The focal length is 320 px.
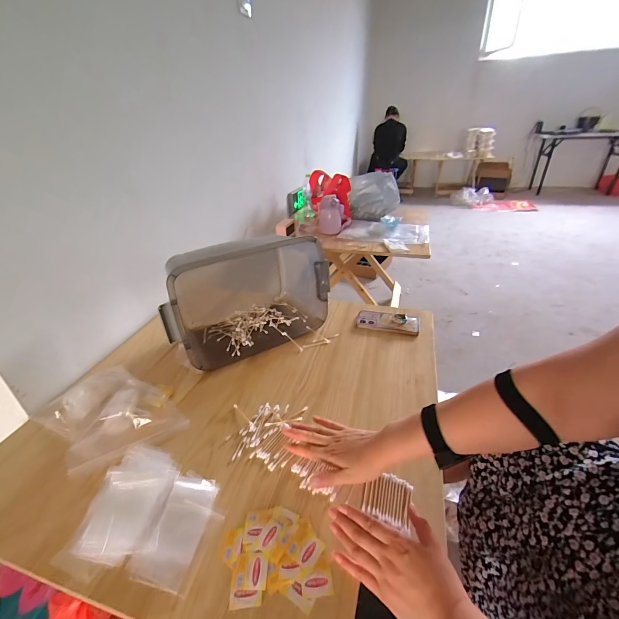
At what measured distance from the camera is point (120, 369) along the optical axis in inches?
28.00

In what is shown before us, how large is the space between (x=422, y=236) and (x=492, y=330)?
0.713 m

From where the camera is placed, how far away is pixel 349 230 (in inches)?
63.90

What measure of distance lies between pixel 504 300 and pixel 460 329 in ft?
1.828

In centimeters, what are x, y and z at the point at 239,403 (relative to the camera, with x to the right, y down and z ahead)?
(-14.2, 19.2, 65.7)

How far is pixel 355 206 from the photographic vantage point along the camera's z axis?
1.823 metres

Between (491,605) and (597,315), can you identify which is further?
(597,315)

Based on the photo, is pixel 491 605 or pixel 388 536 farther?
pixel 491 605

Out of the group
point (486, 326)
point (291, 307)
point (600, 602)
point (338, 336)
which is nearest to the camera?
point (600, 602)

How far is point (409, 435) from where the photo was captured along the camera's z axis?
438 millimetres

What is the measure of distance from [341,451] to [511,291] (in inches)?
86.70

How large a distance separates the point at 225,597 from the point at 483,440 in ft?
1.206

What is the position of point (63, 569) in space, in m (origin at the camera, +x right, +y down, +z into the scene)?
(-0.320, 0.339, 0.420)

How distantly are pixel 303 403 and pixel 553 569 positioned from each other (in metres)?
0.433

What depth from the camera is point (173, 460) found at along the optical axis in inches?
21.31

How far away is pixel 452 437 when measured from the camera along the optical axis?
1.313 ft

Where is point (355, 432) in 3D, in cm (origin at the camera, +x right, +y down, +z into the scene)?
(7.3, 19.5, 51.2)

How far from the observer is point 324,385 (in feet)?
2.219

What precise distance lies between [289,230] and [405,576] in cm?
143.1

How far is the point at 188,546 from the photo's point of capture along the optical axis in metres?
0.435

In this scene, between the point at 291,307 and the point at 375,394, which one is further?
the point at 291,307

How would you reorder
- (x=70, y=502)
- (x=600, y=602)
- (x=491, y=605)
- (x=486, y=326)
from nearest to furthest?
1. (x=600, y=602)
2. (x=70, y=502)
3. (x=491, y=605)
4. (x=486, y=326)

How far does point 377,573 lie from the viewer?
0.387m
